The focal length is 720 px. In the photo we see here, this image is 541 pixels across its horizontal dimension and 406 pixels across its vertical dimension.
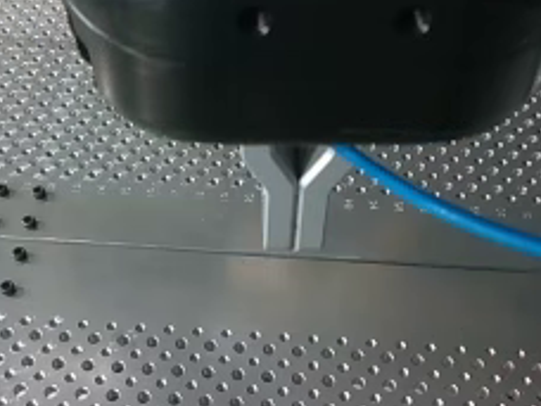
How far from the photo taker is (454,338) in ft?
1.658

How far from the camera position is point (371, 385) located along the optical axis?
1.570 ft

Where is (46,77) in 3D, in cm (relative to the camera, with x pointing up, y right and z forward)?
(11.6, -20.7, 65.8)

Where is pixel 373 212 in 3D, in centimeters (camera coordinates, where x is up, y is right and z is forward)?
(-0.8, 8.2, 57.5)

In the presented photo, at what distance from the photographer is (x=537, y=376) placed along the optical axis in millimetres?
489

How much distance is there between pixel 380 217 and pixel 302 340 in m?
0.129

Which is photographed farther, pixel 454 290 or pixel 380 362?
pixel 454 290

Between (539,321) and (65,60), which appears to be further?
(65,60)

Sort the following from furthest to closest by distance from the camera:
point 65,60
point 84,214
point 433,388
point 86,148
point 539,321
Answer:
point 65,60
point 86,148
point 84,214
point 539,321
point 433,388

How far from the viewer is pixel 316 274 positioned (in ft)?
1.750

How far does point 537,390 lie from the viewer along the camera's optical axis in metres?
0.483

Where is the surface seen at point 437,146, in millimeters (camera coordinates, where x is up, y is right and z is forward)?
(49, 143, 624)

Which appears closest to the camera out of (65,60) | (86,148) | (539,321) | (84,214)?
(539,321)

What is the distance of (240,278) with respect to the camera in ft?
1.728

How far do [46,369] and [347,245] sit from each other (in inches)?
9.23

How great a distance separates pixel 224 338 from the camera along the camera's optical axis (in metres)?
0.494

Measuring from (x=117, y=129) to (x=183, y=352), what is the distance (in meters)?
0.224

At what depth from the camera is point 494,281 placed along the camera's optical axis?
0.538 m

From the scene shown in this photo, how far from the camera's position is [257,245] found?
1.793 feet

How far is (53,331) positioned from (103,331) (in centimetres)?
3.4

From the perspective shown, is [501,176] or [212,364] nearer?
[212,364]

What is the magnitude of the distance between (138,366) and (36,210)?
162 millimetres

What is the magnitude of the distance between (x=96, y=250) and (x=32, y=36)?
0.897 ft
